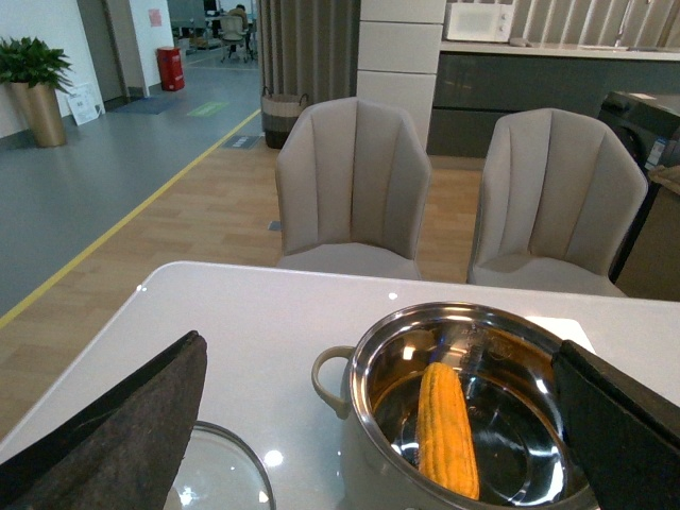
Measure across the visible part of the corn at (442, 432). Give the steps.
True size: about 4.7 cm
Edges: (418, 436), (470, 428)
Size in pixels = sqrt((470 - 418)^2 + (436 - 428)^2) = 53 px
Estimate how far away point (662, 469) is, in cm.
7.0
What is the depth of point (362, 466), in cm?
36.5
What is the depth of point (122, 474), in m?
0.068
